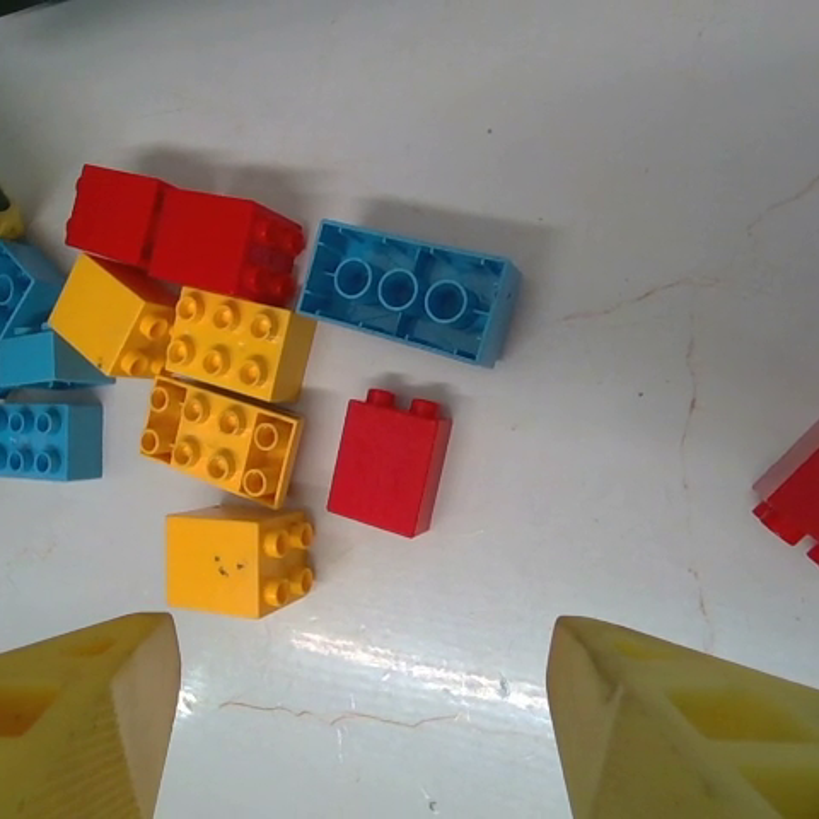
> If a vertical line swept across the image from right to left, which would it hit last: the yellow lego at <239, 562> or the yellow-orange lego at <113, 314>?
the yellow-orange lego
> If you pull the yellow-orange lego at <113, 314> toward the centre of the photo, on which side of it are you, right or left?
right
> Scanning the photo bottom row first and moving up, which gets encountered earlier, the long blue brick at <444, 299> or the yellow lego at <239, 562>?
the yellow lego
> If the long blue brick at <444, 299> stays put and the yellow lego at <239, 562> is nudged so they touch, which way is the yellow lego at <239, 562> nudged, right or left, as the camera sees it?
right
